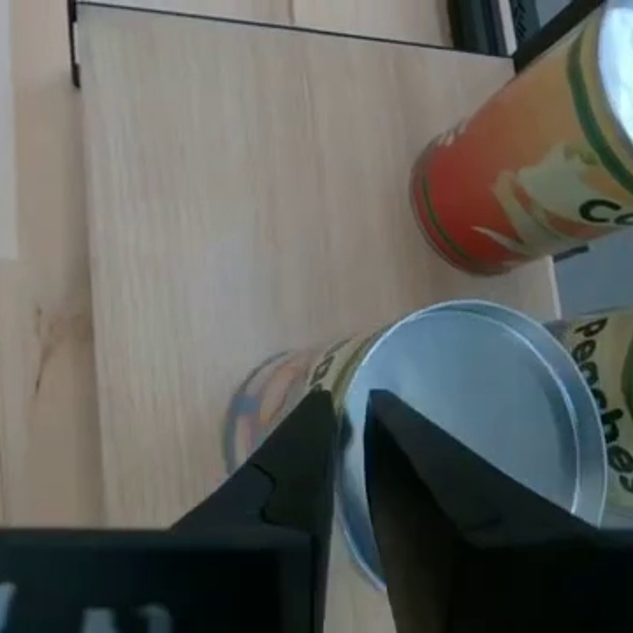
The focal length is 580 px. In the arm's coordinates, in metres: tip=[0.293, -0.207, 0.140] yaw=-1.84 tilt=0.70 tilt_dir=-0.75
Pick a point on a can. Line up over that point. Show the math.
Can: pixel (626, 132)
Spot straight below the gripper: (226, 438)
Offset right in the image: about 0.082 m
Offset up in the image: about 0.078 m
Image right, in the arm's axes = (cos(yaw), sin(yaw)) = (cos(-1.84), sin(-1.84)) = (-0.266, -0.964)
Image up, in the arm's axes = (-sin(yaw), cos(yaw)) = (0.964, -0.266)
Move = offset right * image right + offset up * image up = 0.082 * (-0.266, -0.964) + 0.078 * (0.964, -0.266) = (0.053, -0.100) m
Target = tip + move = (0.293, -0.207) + (0.053, -0.100) = (0.346, -0.307) m
Length of the move = sqrt(0.053^2 + (-0.100)^2) = 0.113 m
Already lined up (within 0.02 m)? 0.113 >= 0.02, so no
